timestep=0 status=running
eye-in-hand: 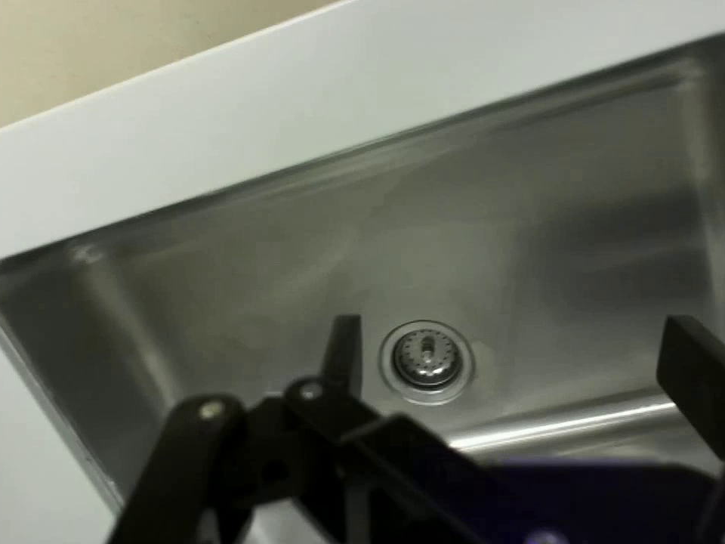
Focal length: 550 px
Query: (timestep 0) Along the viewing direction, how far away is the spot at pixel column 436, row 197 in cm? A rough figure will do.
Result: Around 59 cm
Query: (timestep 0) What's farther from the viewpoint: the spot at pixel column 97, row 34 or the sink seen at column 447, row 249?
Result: The spot at pixel column 97, row 34
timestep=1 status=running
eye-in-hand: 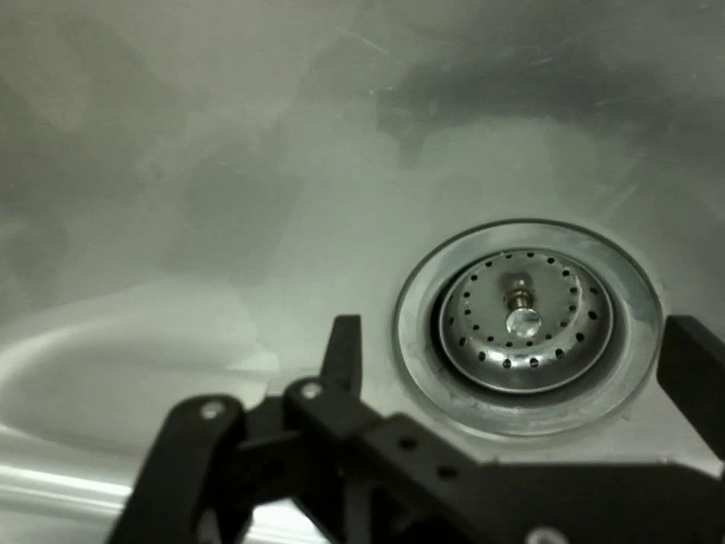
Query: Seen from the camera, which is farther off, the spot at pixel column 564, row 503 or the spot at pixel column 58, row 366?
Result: The spot at pixel column 58, row 366
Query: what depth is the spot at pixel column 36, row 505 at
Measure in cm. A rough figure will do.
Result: Around 30 cm
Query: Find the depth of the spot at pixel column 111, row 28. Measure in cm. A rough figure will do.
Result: Around 21 cm
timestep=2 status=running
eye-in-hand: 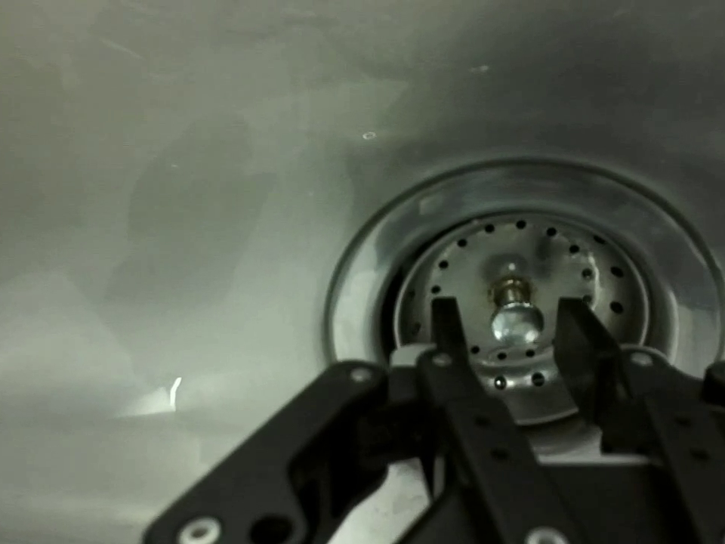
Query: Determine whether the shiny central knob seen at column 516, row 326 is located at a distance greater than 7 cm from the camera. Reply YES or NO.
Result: YES
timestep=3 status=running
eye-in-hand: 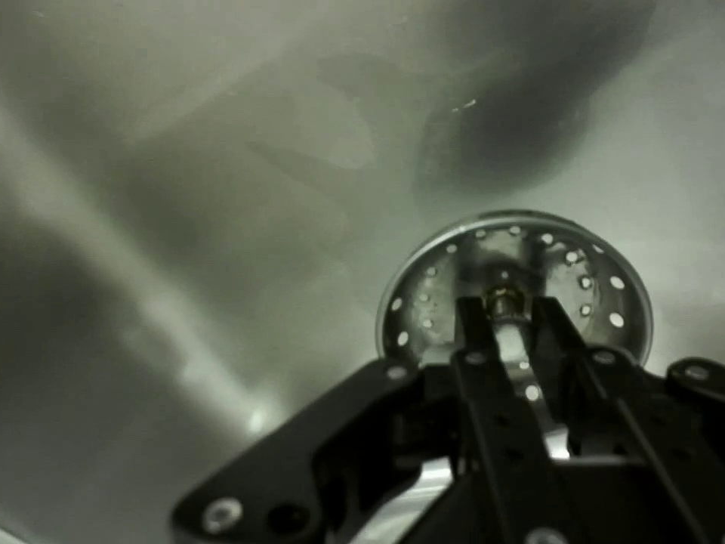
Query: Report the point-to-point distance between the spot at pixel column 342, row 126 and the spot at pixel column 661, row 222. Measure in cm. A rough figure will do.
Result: Around 14 cm
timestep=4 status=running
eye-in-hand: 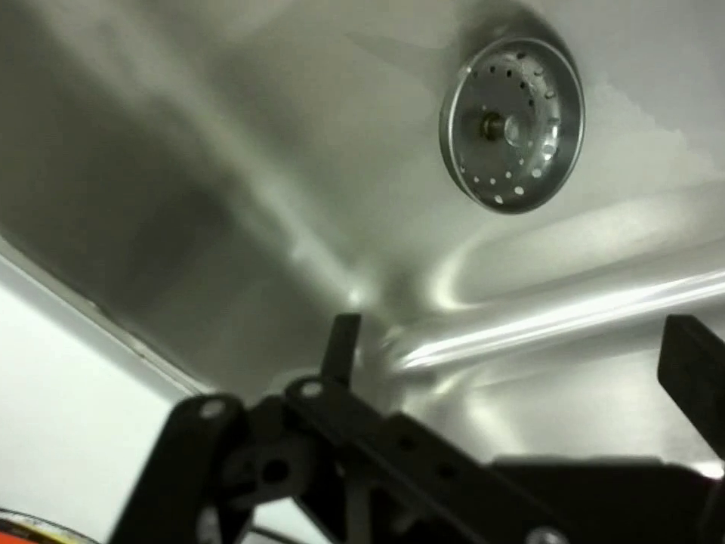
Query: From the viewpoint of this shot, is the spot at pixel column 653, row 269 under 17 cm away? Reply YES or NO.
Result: NO
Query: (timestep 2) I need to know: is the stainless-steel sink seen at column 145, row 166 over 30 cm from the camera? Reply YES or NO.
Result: NO
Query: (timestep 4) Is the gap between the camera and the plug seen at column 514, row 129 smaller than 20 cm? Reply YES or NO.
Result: NO
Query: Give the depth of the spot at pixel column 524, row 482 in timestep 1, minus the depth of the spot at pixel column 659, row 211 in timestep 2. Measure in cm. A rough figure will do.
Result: -5 cm
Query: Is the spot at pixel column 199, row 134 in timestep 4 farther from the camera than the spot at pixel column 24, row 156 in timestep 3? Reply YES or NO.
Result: YES
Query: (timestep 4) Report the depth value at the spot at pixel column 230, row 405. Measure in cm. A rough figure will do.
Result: Around 11 cm
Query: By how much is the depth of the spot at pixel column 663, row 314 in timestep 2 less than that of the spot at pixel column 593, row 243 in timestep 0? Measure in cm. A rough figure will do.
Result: 43 cm
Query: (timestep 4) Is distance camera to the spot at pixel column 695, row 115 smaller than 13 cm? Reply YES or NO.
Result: NO
